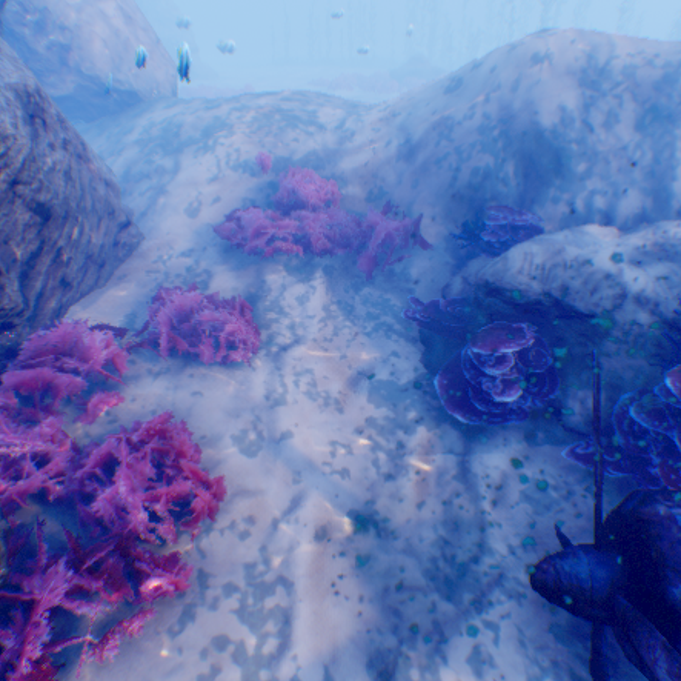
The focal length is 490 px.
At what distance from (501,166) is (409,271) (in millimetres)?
2407

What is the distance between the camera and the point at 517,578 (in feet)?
14.9

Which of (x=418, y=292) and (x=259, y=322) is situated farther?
(x=418, y=292)

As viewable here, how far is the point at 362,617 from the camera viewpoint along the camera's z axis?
4.18 m

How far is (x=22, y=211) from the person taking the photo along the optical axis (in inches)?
205

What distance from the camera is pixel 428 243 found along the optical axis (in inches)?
328

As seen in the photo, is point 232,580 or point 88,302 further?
point 88,302

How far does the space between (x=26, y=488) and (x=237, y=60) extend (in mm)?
63115

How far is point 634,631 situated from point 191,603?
3.23m

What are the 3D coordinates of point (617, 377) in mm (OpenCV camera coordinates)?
(3247, 422, 5800)

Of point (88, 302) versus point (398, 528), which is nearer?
point (398, 528)

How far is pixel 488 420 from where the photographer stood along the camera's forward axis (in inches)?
229

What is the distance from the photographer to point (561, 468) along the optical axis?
546cm

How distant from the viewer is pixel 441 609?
4.29 metres

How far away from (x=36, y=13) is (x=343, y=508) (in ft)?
45.6

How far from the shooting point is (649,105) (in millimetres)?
7863

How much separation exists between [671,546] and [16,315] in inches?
249

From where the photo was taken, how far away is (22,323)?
5578 millimetres

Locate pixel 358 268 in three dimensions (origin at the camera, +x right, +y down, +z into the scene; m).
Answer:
(0.30, -1.18, 7.90)

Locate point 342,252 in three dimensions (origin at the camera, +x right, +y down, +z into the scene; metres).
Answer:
(0.03, -1.46, 8.06)

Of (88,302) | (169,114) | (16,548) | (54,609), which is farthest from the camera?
(169,114)

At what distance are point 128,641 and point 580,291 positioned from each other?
19.4 feet

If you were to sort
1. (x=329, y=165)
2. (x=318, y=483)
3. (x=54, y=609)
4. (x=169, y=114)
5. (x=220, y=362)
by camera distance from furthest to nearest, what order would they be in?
(x=169, y=114) → (x=329, y=165) → (x=220, y=362) → (x=318, y=483) → (x=54, y=609)
